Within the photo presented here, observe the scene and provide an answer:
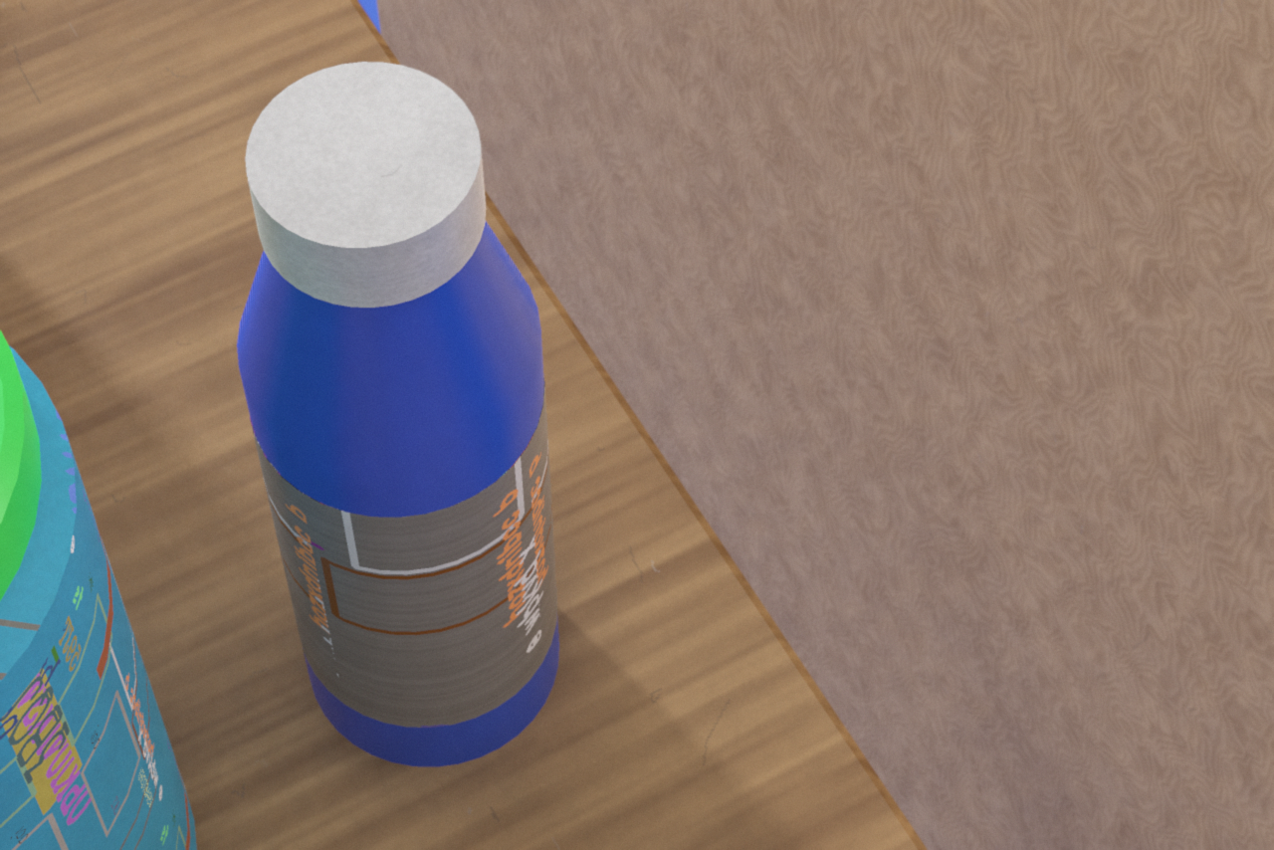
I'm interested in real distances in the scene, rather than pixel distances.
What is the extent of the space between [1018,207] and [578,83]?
0.40 m

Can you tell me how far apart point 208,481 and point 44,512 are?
0.465ft

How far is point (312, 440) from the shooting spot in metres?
0.37

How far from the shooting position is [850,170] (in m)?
0.99

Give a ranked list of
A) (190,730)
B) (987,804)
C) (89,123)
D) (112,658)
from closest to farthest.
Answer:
(112,658)
(190,730)
(89,123)
(987,804)

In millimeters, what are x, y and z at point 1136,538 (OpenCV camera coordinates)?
(165, 38, 905)

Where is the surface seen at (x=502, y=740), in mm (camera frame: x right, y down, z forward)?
(-22, 52, 453)

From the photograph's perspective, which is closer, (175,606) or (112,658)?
(112,658)

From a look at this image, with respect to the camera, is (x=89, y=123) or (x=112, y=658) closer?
(x=112, y=658)

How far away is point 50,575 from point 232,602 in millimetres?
132

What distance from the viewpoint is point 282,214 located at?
1.128 feet

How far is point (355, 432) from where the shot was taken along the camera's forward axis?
1.211 feet

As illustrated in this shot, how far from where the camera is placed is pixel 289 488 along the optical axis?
389mm

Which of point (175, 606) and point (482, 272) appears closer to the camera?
point (482, 272)

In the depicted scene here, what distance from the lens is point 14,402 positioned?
0.33m

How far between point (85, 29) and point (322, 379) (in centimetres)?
20.0

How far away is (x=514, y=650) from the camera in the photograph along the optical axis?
43.2cm

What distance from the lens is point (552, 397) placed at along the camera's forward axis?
0.49 meters

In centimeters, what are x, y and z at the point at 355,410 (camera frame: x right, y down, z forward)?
(-3.8, -0.2, 36.7)

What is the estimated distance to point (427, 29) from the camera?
1.43m

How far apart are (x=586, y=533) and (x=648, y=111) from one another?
705 millimetres

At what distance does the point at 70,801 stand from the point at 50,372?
145 millimetres

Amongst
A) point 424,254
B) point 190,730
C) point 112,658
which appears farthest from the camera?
point 190,730
